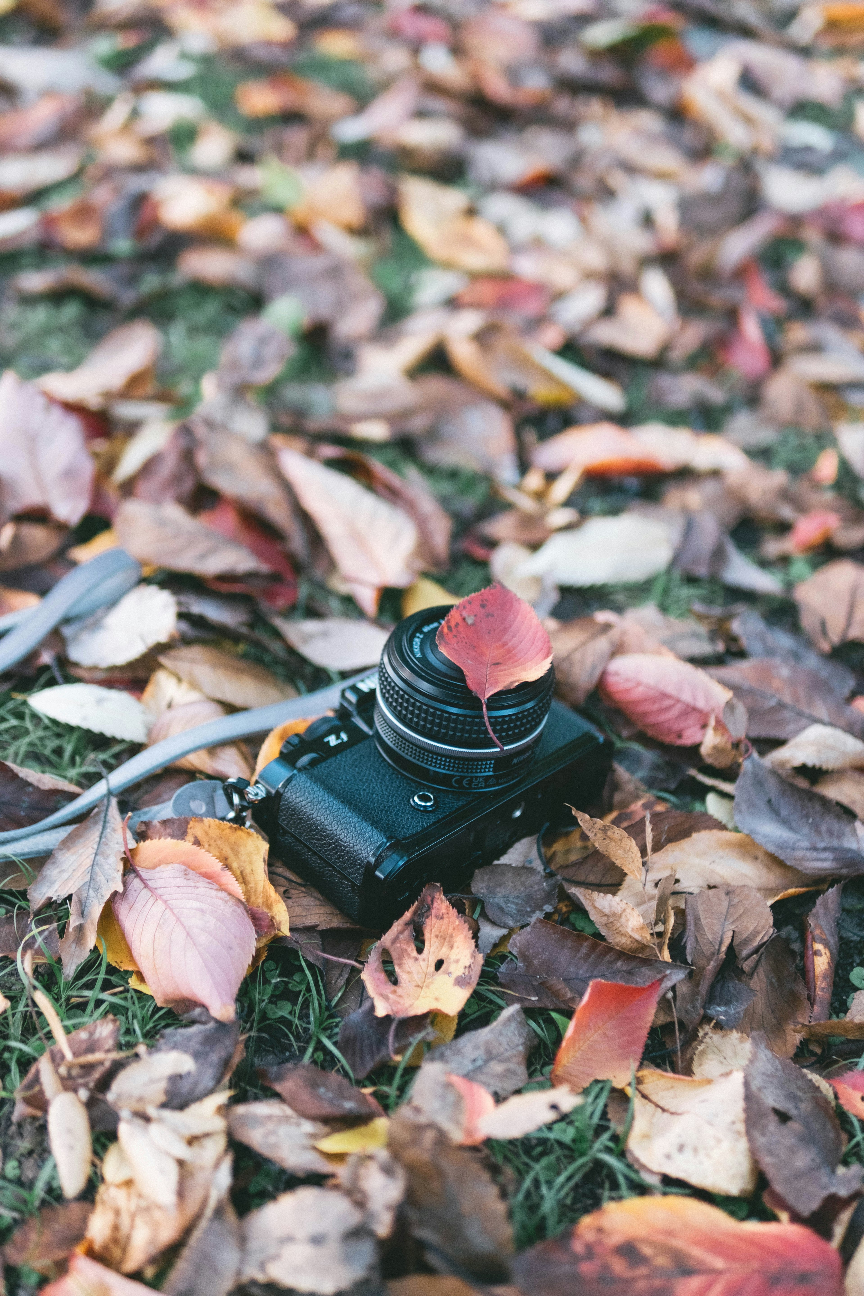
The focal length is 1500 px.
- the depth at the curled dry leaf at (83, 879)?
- It's roughly 579mm from the lens.
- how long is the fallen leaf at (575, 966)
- About 71mm.
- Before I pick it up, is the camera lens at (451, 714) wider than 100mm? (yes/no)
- no
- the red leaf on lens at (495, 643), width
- About 36mm, judging by the image.
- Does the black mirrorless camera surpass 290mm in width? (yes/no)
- no
